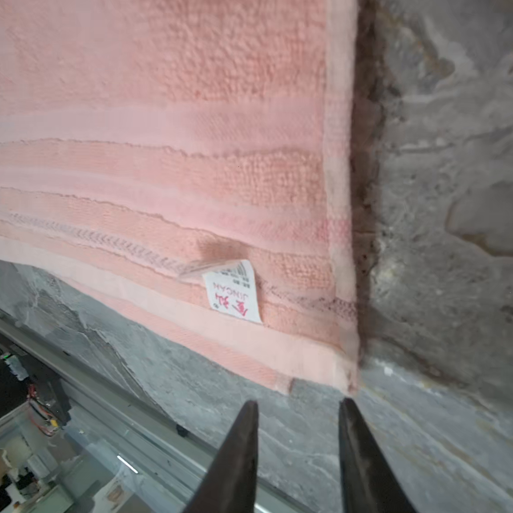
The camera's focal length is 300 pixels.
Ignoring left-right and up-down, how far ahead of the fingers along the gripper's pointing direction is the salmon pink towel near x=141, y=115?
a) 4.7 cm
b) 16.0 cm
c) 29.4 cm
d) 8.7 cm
a)
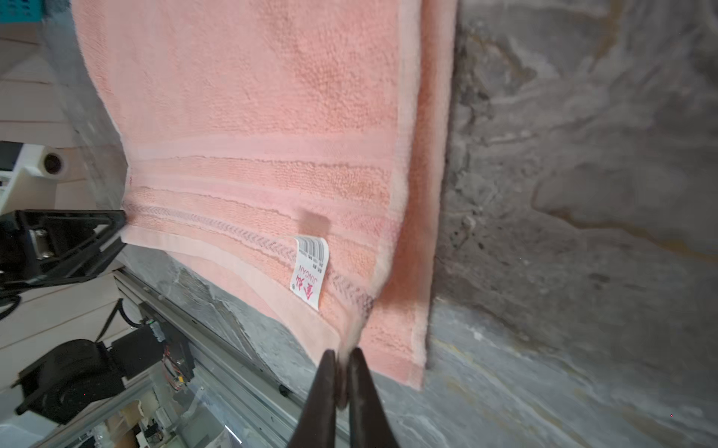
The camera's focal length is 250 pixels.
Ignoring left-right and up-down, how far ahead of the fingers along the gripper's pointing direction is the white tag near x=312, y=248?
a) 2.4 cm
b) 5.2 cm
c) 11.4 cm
b)
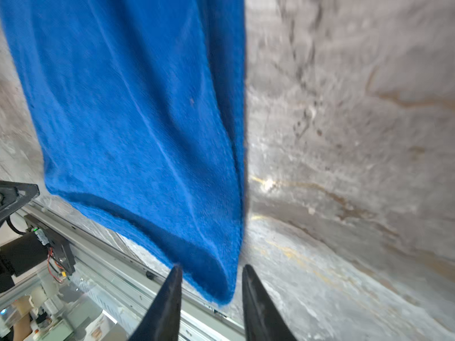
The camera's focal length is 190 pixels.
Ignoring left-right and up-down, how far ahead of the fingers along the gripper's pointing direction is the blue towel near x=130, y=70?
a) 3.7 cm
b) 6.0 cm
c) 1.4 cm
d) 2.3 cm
b)
